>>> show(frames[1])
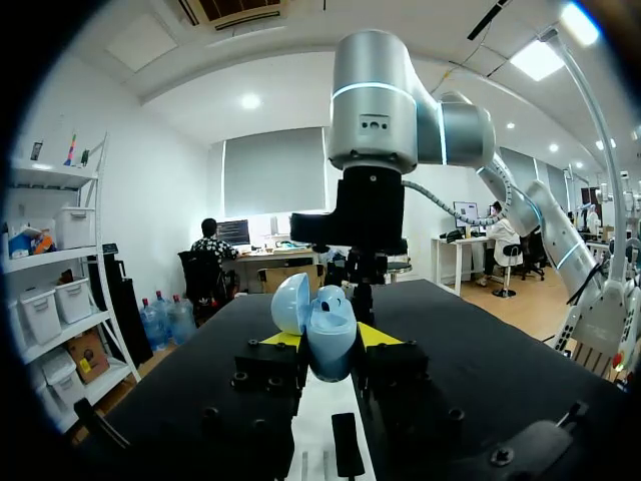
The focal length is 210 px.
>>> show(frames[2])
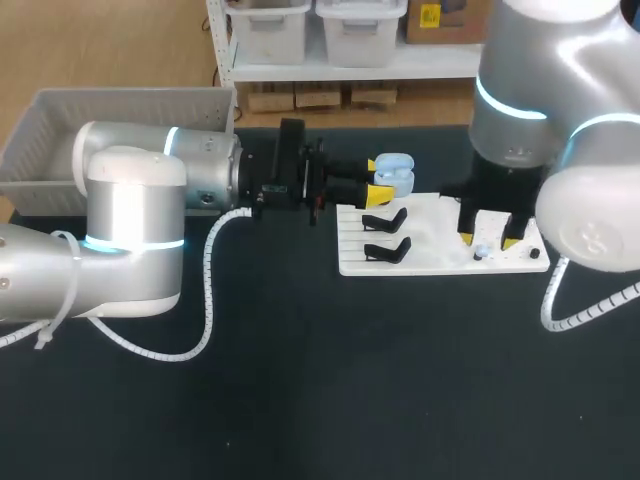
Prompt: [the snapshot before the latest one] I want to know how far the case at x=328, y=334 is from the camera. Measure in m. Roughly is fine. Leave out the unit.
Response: 0.1

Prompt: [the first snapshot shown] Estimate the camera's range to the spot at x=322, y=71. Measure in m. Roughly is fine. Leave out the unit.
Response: 1.6

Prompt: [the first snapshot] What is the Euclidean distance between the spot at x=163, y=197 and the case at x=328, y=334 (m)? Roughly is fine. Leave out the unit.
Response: 2.7

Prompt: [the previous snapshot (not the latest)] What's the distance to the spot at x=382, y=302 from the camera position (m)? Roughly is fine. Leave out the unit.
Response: 0.5

